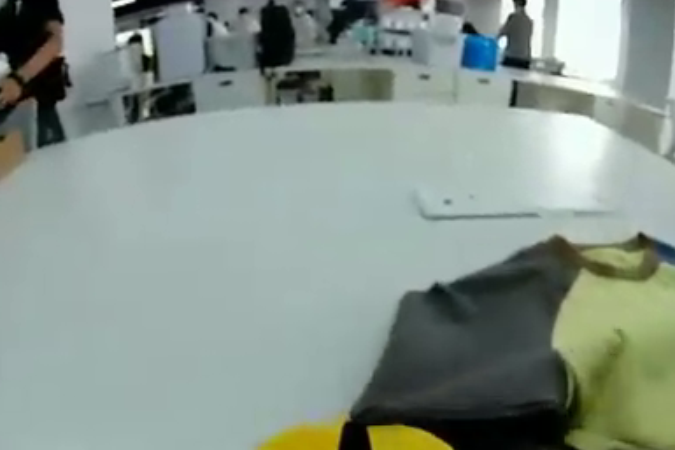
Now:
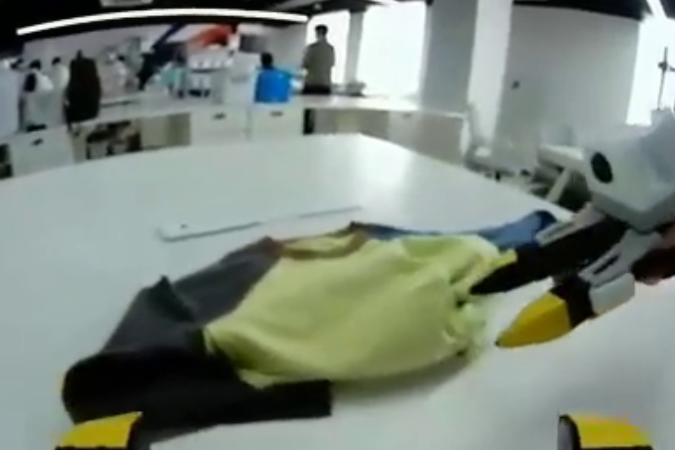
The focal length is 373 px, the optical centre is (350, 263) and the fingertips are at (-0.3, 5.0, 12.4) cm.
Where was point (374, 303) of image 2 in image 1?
out of view
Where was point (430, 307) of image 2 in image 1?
out of view
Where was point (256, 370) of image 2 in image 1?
[589, 431]
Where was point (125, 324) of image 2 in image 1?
[403, 337]
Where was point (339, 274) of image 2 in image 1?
out of view
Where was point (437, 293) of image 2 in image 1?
out of view
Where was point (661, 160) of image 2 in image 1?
out of view
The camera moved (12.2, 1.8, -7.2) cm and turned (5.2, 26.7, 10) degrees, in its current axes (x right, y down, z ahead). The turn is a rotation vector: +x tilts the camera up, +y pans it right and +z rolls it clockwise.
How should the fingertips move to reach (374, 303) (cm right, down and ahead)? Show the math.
Same point in image 1: out of view, so can't triangulate
Estimated depth ≈ 26.7 cm
Right of the camera = (x - centre x) × depth / focal length = (374 - 350) × 26.7 / 373 = 1.7 cm
Down from the camera = (y - centre y) × depth / focal length = (303 - 263) × 26.7 / 373 = 2.9 cm
From the fingertips = (right, down, depth) - fingertips = (1.7, 2.9, 26.7) - (-0.3, 5.0, 12.4) = (2.0, -2.1, 14.3) cm
Between the fingers? no
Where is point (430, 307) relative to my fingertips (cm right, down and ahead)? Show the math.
Same point in image 1: out of view, so can't triangulate
Estimated depth ≈ 25.2 cm
Right of the camera ≈ 5.5 cm
Down from the camera ≈ 3.1 cm
From the fingertips = (right, down, depth) - fingertips = (5.5, 3.1, 25.2) - (-0.3, 5.0, 12.4) = (5.8, -1.9, 12.8) cm
Between the fingers? no
